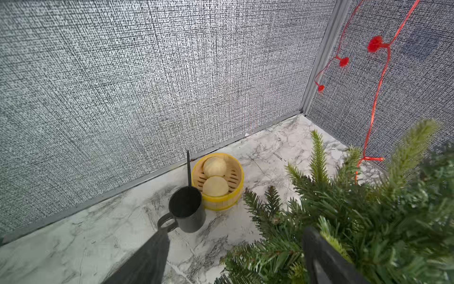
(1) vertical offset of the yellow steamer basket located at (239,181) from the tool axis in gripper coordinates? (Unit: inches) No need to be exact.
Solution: You'd move 9 in down.
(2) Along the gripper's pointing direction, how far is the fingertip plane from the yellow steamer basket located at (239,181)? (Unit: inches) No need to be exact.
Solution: Around 13 in to go.
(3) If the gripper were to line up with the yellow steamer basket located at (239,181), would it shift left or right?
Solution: Easy: right.
